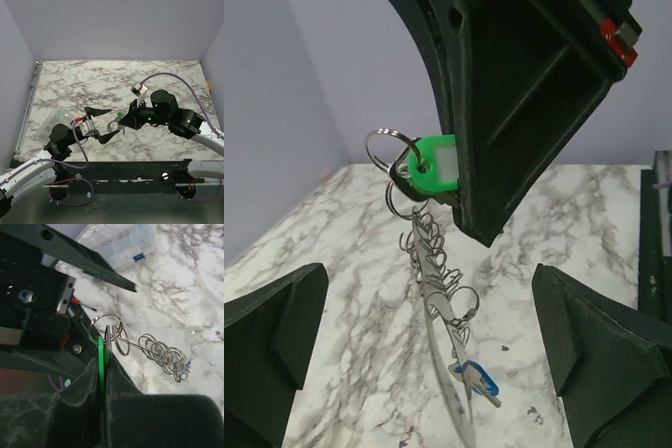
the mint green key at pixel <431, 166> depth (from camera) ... 14cm.
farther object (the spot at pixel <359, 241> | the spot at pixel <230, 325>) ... The spot at pixel <359, 241>.
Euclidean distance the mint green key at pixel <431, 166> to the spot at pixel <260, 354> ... 9cm.
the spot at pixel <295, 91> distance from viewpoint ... 83cm.
